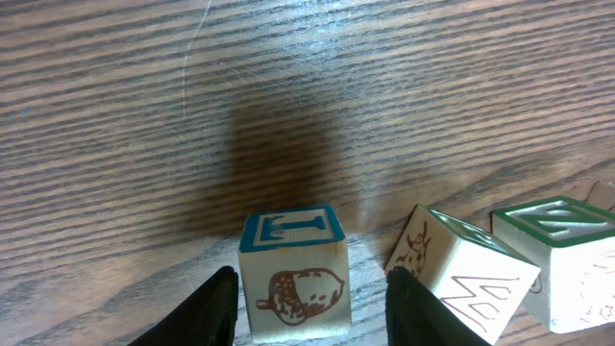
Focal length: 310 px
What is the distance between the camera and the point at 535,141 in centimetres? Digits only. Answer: 11.3
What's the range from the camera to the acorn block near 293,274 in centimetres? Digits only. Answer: 8.5
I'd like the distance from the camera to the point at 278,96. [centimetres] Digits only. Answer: 10.2
